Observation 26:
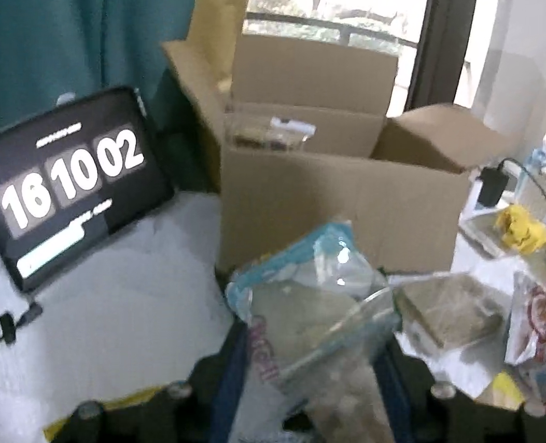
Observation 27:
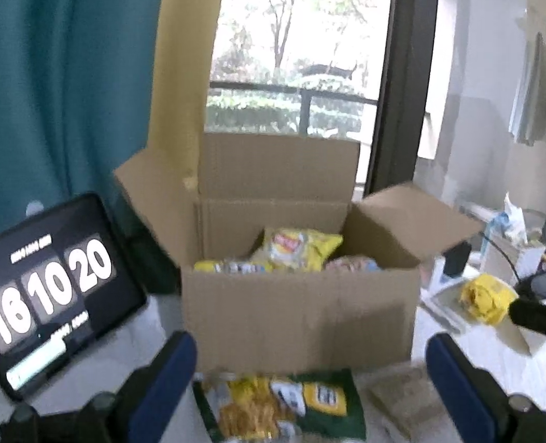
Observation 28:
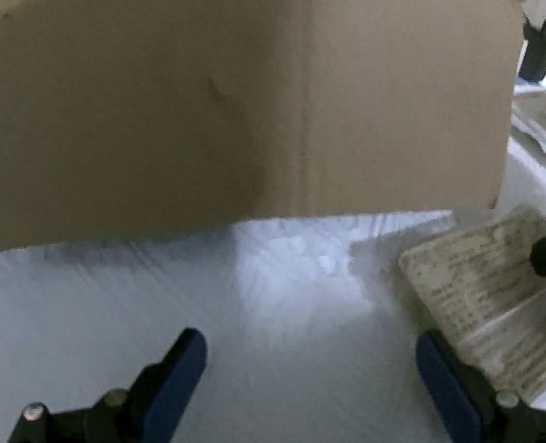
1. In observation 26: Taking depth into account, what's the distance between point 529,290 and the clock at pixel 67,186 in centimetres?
51.5
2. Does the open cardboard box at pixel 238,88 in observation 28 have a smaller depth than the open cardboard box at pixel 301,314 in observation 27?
yes
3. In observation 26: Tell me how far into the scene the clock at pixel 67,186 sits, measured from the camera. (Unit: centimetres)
30.7
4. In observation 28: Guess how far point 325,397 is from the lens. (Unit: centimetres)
10.8
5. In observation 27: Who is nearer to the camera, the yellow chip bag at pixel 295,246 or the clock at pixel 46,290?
clock
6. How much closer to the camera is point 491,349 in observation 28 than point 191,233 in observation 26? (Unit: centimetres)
28.5
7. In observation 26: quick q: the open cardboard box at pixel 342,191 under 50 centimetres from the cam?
yes
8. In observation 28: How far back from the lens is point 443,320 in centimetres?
10.2
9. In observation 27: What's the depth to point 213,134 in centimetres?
47.4
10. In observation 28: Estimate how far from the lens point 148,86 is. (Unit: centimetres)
9.6
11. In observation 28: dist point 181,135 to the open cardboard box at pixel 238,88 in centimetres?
2.6
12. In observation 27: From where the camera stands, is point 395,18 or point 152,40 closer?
point 152,40
